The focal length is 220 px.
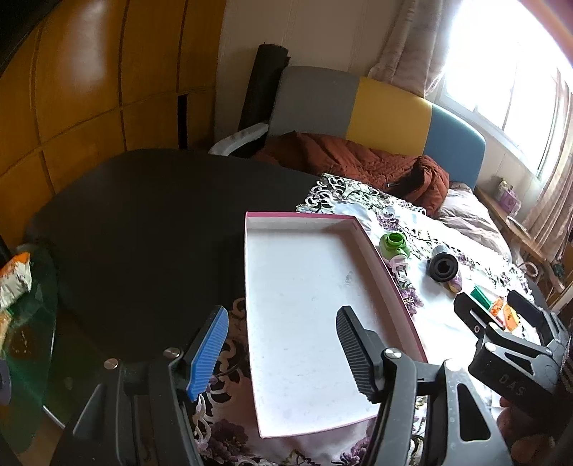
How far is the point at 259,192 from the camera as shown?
0.448m

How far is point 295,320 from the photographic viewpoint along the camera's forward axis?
24.9 centimetres

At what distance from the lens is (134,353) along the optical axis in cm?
18.8

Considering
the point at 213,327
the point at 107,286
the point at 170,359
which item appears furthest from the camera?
the point at 107,286

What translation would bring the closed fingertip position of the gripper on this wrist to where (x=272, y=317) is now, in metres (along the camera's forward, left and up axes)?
(0.118, 0.011, -0.042)

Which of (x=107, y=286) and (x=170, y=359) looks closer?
(x=170, y=359)

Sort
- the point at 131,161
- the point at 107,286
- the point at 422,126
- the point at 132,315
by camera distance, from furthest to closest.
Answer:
the point at 422,126
the point at 131,161
the point at 107,286
the point at 132,315

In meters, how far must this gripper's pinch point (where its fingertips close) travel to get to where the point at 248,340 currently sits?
0.085

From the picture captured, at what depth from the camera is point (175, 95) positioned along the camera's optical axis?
33.04 inches

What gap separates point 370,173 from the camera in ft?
2.380

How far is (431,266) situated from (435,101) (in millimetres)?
1204

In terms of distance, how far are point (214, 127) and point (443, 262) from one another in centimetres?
154.4

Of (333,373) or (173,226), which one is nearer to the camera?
(333,373)

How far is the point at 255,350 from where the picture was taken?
0.216 meters

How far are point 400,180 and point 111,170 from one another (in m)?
0.969

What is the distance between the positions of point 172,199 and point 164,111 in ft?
2.684

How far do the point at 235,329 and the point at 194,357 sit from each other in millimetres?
167

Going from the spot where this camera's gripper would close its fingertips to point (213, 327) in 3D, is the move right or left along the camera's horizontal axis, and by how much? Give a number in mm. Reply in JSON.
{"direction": "left", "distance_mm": 31}

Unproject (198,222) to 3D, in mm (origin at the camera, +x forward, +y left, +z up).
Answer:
(357, 143, 49)

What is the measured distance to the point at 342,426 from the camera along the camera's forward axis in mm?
148

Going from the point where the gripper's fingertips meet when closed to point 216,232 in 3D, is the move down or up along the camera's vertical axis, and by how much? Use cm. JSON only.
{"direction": "up", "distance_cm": 6.4}

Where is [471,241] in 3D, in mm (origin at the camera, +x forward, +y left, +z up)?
(474, -563, 28)

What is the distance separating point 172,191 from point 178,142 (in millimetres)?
860

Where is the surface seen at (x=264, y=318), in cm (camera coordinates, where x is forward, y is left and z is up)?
(24.7, 2.0, -7.8)

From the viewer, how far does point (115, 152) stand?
25.81 inches

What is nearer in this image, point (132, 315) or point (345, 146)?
point (132, 315)

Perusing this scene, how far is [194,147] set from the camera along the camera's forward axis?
120.0 cm
